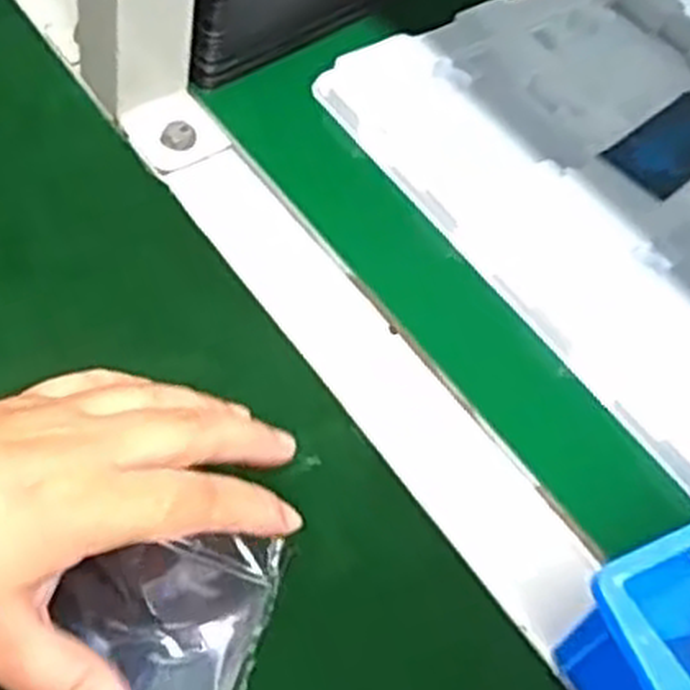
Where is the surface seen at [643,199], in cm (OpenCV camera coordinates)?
(13.8, -7.0, 49.5)

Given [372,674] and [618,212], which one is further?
[618,212]

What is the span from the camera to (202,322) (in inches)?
16.42

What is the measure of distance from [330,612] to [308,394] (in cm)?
8.8

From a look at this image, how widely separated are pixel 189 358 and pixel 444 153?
0.176 m

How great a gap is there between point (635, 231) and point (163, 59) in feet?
0.767

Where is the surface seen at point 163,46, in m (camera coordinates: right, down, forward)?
(-0.085, -0.140, 0.456)

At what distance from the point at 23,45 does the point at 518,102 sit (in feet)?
0.834

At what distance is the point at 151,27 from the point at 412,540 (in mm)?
252

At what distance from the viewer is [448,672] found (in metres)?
0.366

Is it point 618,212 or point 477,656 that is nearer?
point 477,656

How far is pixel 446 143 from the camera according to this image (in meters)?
0.502

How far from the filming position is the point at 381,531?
38.1cm

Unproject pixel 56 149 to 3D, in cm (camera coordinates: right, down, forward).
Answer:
(-13.6, -9.2, 45.6)

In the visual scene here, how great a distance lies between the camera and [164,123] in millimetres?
471

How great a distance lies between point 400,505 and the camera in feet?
1.280

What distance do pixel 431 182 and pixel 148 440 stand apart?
0.233 m

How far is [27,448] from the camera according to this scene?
28.9 centimetres

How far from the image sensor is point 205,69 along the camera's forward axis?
1.602 feet

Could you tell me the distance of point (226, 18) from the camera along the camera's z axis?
1.537 feet
